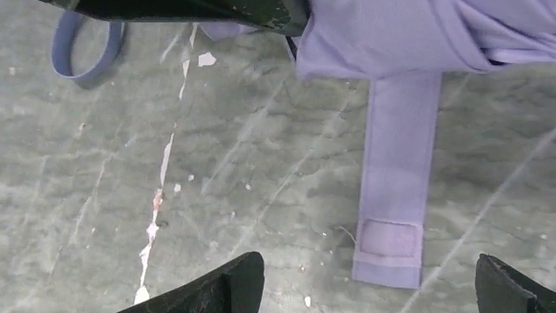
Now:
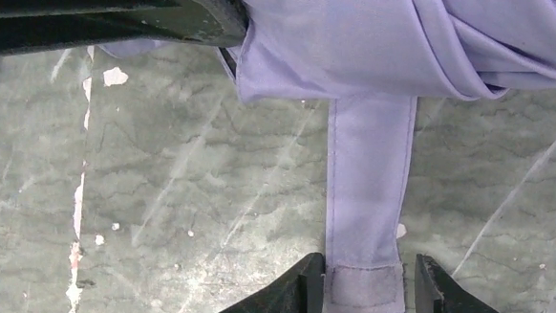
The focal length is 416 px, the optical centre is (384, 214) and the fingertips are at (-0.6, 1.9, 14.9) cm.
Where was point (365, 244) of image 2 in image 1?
[391, 203]
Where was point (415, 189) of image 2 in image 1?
[434, 160]
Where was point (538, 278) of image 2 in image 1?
[539, 247]
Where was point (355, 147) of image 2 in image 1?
[389, 123]
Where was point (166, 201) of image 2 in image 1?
[232, 159]
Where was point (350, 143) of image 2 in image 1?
[384, 119]
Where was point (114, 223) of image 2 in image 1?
[190, 175]
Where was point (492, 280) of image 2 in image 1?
[497, 246]
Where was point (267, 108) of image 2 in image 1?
[318, 87]
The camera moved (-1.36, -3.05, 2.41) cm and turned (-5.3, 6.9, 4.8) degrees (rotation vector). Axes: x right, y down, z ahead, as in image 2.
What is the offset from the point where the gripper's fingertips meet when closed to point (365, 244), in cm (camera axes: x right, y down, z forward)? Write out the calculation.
In image 1: (391, 203)
Lens distortion: small
With the camera's turn undone = (391, 203) rotated by (5.3, -6.9, -4.8) degrees = (338, 166)
Parallax in y = 166 − 244 = -78 px
Pixels from centre = 166 − 214 = -48 px
Depth = (focal length × move down − pixels from centre × move ahead) / parallax = (416 × (-3.05) − (-48) × 2.41) / (-78) = (-1268.8 − (-115.68)) / (-78) = -1153.12 / (-78) = 14.8 cm
Right of the camera = (x − centre x) × depth / focal length = (365 − 384) × 14.8 / 416 = -0.7 cm
Down from the camera = (y − centre y) × depth / focal length = (244 − 214) × 14.8 / 416 = 1.1 cm
Offset = (right, down, depth) − fingertips = (-0.7, 1.1, 14.8) − (-0.6, 1.9, 14.9) = (-0.1, -0.8, -0.1) cm
Would closing now pinch that exact spot? yes
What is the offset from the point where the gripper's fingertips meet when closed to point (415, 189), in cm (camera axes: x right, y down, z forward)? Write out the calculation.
In image 1: (434, 160)
Lens distortion: small
With the camera's turn undone = (434, 160) rotated by (5.3, -6.9, -4.8) degrees = (378, 119)
Parallax in y = 119 − 189 = -70 px
Pixels from centre = 119 − 214 = -95 px
Depth = (focal length × move down − pixels from centre × move ahead) / parallax = (416 × (-3.05) − (-95) × 2.41) / (-70) = (-1268.8 − (-228.95)) / (-70) = -1039.85 / (-70) = 14.9 cm
Right of the camera = (x − centre x) × depth / focal length = (415 − 384) × 14.9 / 416 = 1.1 cm
Down from the camera = (y − centre y) × depth / focal length = (189 − 214) × 14.9 / 416 = -0.9 cm
Offset = (right, down, depth) − fingertips = (1.1, -0.9, 14.9) − (-0.6, 1.9, 14.9) = (1.7, -2.8, 0.0) cm
Would closing now pinch that exact spot? no
